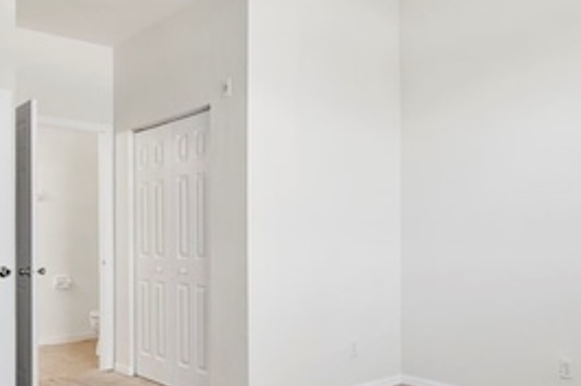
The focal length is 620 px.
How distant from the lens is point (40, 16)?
15.7 feet

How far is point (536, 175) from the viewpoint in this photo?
412 cm

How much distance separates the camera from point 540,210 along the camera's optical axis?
4080mm

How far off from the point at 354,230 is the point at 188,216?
1237 millimetres

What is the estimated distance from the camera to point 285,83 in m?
4.19

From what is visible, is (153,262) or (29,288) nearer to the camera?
(29,288)

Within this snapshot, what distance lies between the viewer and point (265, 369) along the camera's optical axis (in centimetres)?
393

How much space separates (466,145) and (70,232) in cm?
435

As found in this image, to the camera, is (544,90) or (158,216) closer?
(544,90)

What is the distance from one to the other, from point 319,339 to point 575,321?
1.67m

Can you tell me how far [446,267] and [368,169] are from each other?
0.94 meters

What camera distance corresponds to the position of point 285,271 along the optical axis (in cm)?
410

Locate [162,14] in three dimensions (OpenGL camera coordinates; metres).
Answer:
(-0.97, 1.32, -4.79)

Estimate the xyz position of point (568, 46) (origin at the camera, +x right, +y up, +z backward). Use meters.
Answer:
(1.76, 0.91, -4.02)

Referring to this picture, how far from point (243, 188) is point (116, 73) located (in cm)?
217

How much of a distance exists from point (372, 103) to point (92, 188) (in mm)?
3633

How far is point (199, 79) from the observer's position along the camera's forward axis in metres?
4.45

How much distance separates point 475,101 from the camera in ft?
14.6

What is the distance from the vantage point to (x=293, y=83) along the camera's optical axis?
424cm

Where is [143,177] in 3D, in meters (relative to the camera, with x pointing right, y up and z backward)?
(-1.23, 0.10, -5.15)
